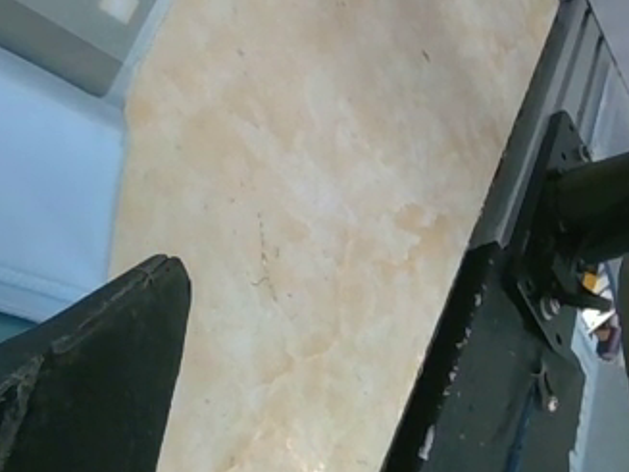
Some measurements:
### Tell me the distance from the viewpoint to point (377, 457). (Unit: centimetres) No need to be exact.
33 cm.

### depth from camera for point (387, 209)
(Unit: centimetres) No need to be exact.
38 cm.

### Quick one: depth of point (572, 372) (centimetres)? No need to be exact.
49 cm.

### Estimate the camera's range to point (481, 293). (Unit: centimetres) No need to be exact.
43 cm.

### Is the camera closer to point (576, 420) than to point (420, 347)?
No.

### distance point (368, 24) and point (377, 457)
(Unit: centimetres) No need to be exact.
21 cm.

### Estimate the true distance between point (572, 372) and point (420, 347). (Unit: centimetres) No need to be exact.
16 cm.

